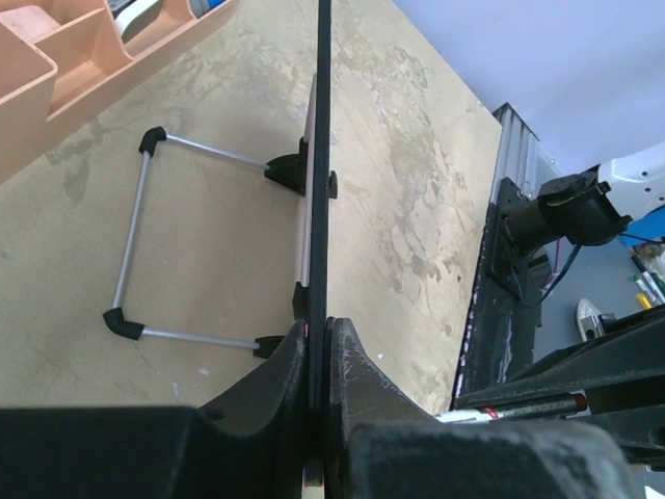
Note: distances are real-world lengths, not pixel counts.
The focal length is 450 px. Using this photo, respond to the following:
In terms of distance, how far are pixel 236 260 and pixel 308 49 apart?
285mm

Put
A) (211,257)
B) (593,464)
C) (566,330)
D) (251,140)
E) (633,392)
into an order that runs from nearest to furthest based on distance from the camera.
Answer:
(593,464)
(633,392)
(211,257)
(251,140)
(566,330)

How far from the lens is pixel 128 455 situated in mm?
32

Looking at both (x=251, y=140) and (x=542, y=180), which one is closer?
(x=251, y=140)

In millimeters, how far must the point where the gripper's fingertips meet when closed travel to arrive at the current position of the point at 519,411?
116

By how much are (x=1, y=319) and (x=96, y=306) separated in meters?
0.05

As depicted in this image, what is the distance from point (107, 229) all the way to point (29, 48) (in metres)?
0.12

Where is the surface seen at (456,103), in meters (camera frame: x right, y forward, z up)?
(0.192, 0.683, 0.225)

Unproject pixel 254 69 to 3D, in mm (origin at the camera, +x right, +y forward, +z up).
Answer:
(-77, 444, 177)

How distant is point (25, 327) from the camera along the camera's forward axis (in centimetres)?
25.6

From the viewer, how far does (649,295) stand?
2.832 ft

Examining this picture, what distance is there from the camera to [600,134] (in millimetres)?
768

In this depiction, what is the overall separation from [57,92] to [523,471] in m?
0.36

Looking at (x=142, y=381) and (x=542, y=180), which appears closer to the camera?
(x=142, y=381)

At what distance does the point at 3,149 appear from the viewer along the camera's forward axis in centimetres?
24.4

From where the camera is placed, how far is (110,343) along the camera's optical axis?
0.915 ft

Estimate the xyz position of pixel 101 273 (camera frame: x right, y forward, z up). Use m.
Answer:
(-0.148, 0.291, -0.016)

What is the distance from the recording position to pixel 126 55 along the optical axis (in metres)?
0.31

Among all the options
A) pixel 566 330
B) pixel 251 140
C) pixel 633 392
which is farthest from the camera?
pixel 566 330

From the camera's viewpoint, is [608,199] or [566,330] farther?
[566,330]

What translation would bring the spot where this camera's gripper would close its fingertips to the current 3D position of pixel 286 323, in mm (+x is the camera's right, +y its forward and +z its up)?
(-35, 211, -33)

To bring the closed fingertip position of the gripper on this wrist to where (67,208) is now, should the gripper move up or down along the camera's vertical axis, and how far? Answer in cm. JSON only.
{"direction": "up", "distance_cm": 5.3}

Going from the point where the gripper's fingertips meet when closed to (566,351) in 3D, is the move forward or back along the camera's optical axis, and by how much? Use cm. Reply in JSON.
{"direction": "forward", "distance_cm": 8.5}

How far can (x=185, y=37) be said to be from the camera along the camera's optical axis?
36.4 cm

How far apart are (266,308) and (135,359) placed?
0.10 metres

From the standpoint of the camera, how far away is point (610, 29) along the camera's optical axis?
25.57 inches

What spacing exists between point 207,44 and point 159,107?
0.10m
